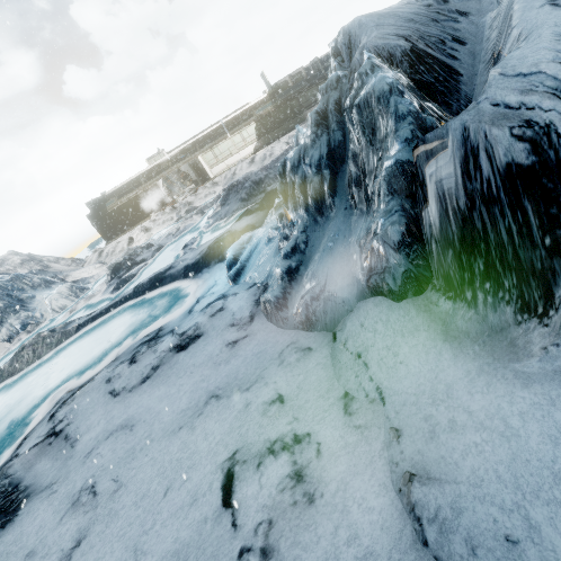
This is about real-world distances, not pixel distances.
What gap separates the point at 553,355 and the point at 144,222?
40233 millimetres

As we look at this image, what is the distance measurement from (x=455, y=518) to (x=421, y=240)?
12.1 feet

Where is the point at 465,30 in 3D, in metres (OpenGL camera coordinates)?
(4.26, 5.74, -7.77)

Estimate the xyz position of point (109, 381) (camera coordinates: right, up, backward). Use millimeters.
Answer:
(-5279, -3060, -11521)

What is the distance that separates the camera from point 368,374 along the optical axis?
19.6 ft

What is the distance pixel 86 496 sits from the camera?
7.58m

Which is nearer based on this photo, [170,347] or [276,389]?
[276,389]

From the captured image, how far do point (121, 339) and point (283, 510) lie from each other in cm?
1279

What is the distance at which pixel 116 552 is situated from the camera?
20.3ft

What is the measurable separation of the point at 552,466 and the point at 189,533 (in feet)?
15.8

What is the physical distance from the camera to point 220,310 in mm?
11256

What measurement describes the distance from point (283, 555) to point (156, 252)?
24.0m

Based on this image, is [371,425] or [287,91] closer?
[371,425]

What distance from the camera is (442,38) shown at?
7.57 metres

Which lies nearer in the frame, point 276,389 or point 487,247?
point 487,247

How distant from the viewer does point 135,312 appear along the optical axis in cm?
1785

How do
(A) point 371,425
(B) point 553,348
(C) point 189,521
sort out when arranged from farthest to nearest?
(C) point 189,521 → (A) point 371,425 → (B) point 553,348

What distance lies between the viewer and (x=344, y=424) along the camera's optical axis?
222 inches

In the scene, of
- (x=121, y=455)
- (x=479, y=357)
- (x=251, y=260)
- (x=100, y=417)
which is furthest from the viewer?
(x=251, y=260)

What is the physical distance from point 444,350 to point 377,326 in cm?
127

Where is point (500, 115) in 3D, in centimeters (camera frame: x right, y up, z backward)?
(234, 176, -367)

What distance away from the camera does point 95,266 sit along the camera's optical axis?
3348 centimetres

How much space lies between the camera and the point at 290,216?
9.64m
